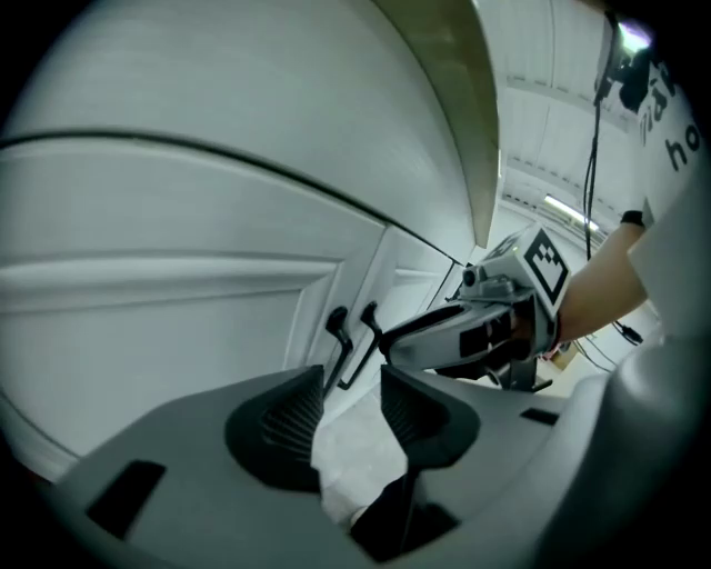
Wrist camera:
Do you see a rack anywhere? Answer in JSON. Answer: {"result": false}
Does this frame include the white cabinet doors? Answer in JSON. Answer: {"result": true}
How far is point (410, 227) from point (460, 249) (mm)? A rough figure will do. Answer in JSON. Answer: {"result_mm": 290}
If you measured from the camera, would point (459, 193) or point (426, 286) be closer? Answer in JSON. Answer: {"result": "point (459, 193)"}
